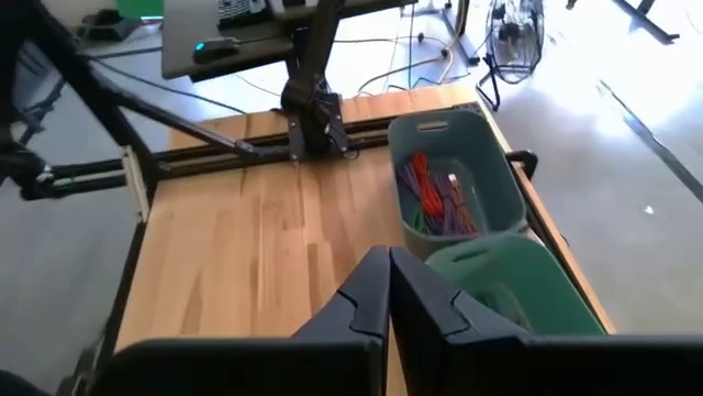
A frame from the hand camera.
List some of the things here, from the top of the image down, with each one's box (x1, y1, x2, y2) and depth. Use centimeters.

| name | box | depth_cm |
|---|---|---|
| black floor fan | [477, 0, 544, 111] | 211.2 |
| black computer mouse | [192, 37, 241, 64] | 95.5 |
| green plastic bin | [389, 110, 525, 260] | 72.3 |
| red cable bundle | [411, 153, 444, 217] | 68.0 |
| purple cable bundle | [397, 162, 444, 234] | 71.6 |
| purple cable bundle | [433, 173, 467, 235] | 66.2 |
| green plastic bin | [426, 233, 604, 336] | 55.6 |

